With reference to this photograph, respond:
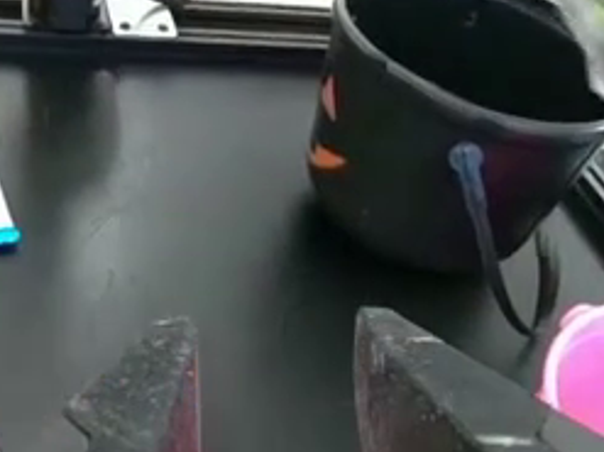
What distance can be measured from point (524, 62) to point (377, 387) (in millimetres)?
475

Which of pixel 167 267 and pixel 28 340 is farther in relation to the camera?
pixel 167 267

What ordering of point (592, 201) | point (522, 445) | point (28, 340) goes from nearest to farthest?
point (522, 445) → point (28, 340) → point (592, 201)

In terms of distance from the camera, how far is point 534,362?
47.8cm

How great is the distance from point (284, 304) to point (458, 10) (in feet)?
0.754

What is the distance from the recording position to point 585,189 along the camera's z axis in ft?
1.990

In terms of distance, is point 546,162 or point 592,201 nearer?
point 546,162

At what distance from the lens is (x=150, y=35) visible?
1.995 feet

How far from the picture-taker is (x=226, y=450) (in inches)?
14.88

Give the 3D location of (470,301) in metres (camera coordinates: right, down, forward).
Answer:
(0.100, 0.046, 0.503)

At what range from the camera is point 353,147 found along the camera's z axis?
1.493 feet

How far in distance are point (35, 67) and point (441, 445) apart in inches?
21.86

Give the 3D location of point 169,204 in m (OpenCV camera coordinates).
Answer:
(-0.084, -0.014, 0.497)

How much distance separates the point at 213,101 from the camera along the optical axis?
1.948ft

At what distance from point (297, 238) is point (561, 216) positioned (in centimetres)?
21.0

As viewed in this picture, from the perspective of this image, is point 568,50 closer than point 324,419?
No

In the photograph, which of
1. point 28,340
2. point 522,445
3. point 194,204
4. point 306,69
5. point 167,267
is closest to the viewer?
point 522,445

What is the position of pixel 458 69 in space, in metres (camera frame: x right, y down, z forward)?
(0.103, -0.106, 0.555)

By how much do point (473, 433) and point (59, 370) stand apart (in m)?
0.343

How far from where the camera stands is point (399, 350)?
0.095 m

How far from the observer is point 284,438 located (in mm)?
392

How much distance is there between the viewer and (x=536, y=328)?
48.9 cm

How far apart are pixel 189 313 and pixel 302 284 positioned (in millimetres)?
74
